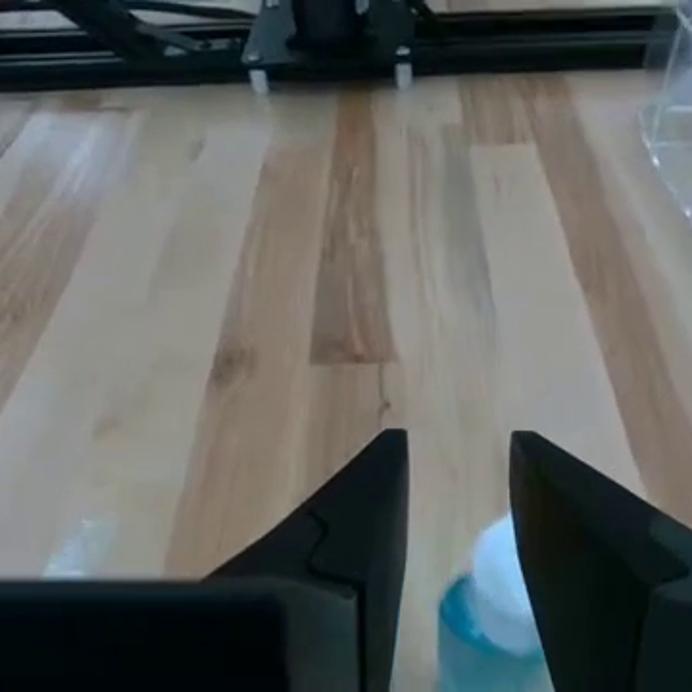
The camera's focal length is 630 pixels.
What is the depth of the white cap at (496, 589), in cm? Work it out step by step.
Real span ≈ 2.6 cm
Edge pixels: (484, 533), (511, 653)
Span in the image = √((511 - 484)² + (653 - 533)²) = 123 px
Depth = focal length × real span / span in the image = 630 × 2.6 / 123 = 13.3 cm
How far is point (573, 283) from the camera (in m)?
0.31
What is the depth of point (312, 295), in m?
0.31
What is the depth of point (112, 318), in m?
0.30
